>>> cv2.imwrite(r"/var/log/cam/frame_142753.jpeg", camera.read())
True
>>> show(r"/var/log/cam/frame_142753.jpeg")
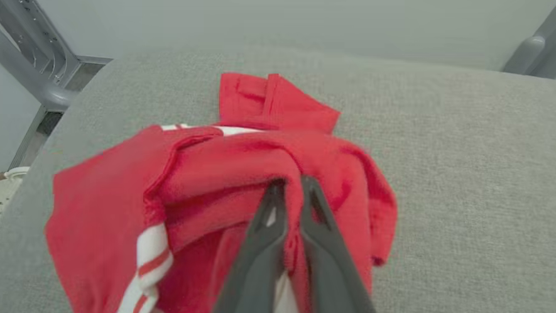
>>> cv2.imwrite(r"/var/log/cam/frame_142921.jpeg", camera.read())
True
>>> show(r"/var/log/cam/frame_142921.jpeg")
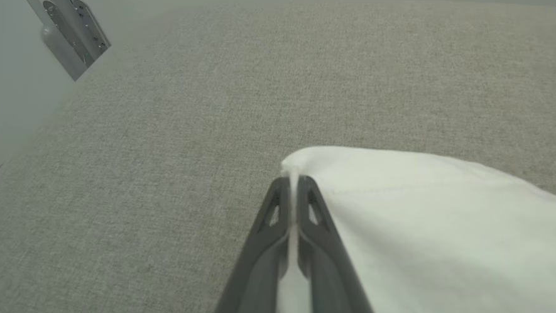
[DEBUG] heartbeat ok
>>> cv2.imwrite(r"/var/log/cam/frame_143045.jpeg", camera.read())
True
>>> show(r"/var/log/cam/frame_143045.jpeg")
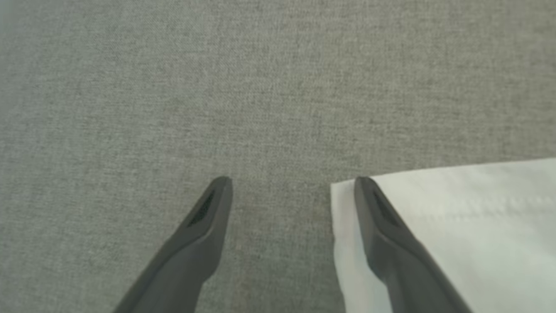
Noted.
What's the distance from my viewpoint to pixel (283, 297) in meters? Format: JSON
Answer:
{"estimate_m": 0.10}
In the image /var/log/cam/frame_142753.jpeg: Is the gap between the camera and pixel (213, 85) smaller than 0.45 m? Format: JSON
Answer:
{"estimate": true}
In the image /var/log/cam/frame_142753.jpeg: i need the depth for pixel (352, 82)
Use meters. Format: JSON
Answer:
{"estimate_m": 0.29}
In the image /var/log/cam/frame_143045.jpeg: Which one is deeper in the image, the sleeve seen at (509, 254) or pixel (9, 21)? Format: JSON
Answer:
{"estimate": "pixel (9, 21)"}
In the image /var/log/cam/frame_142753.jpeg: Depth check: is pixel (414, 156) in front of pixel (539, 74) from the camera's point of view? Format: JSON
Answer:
{"estimate": true}
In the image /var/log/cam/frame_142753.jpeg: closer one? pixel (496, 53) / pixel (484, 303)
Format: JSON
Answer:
{"estimate": "pixel (484, 303)"}
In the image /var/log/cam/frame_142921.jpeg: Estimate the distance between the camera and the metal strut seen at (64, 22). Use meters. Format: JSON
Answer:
{"estimate_m": 0.65}
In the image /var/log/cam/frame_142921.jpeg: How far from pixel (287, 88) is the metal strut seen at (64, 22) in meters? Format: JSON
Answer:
{"estimate_m": 0.67}
